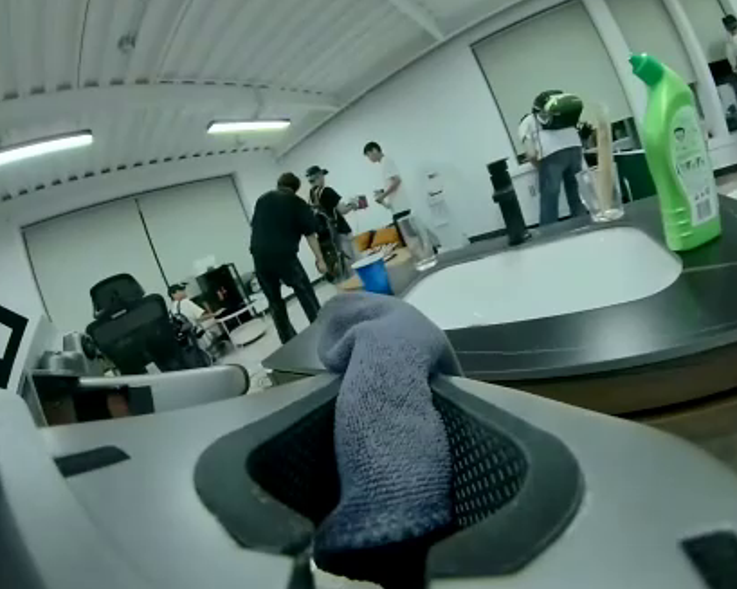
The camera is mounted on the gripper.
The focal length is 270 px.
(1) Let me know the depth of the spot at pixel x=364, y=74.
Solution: Maybe 3125 millimeters.
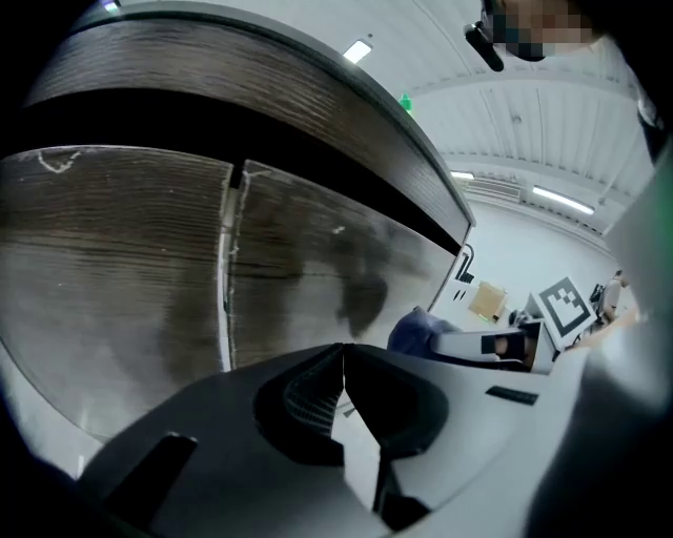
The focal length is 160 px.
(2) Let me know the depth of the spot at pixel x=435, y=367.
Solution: Maybe 61 millimeters.
